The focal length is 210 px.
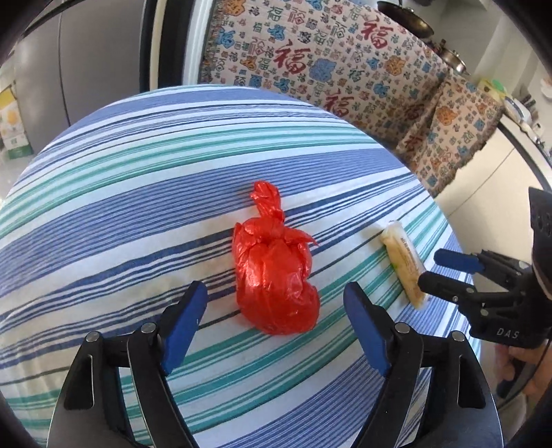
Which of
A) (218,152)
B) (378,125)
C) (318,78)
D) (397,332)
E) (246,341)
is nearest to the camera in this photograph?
(397,332)

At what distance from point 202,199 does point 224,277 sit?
2.66 inches

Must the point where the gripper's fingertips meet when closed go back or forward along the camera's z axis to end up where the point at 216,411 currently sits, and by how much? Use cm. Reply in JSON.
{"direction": "back", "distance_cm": 4.6}

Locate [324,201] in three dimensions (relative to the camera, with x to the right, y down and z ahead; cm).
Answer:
(5.0, -2.9, 20.3)

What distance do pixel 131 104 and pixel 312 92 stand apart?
65.1 centimetres

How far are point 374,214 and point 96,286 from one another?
0.845 ft

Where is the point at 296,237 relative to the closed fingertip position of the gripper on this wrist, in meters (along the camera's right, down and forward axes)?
(0.016, -0.031, 0.010)

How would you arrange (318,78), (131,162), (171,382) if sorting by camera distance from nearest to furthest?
(171,382) → (131,162) → (318,78)

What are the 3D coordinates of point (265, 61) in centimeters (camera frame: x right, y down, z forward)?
(-2.2, -56.2, 54.7)

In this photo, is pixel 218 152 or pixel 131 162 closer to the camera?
pixel 131 162

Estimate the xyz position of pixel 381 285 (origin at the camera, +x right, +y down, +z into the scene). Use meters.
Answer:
(0.096, 0.048, 0.168)

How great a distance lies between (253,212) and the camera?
0.558 ft

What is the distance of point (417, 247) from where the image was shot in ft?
0.69

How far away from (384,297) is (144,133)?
0.29m

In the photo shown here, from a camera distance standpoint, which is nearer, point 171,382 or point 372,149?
point 171,382

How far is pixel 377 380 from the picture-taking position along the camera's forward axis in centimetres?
11.4

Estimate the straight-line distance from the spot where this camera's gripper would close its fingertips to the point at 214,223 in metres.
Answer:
0.06

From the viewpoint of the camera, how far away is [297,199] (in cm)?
19.2

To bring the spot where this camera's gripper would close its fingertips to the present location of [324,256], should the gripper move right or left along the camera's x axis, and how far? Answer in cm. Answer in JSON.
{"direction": "right", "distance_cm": 4.2}

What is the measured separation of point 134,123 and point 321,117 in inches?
11.16

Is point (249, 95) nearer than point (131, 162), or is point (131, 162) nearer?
point (131, 162)

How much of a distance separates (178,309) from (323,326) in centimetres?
9.7

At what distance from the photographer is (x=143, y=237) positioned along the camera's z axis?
5.11 inches

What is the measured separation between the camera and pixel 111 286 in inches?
4.10

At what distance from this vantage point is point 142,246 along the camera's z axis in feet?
0.41

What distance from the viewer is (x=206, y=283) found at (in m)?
0.13

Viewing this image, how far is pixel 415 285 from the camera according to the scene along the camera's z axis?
0.17m
